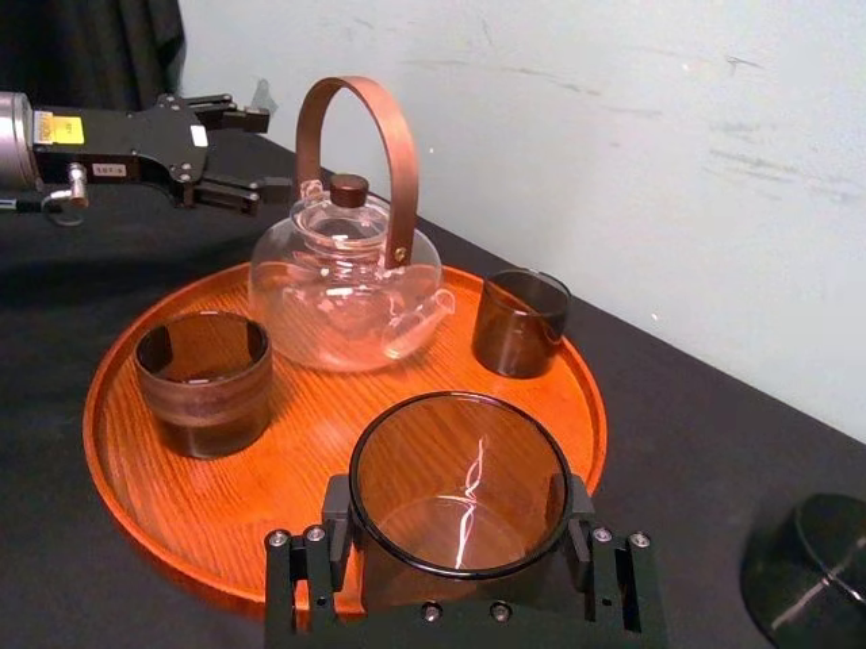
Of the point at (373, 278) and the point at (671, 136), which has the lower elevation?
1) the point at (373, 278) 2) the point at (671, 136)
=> 1
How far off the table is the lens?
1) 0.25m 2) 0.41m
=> 1
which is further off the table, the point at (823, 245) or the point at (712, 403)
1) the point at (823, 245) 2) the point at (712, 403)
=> 1
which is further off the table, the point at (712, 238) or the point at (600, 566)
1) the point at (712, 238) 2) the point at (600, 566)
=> 2
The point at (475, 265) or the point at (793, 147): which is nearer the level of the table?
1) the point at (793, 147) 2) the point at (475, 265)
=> 2
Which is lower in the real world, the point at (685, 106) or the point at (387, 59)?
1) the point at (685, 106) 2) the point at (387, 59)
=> 2
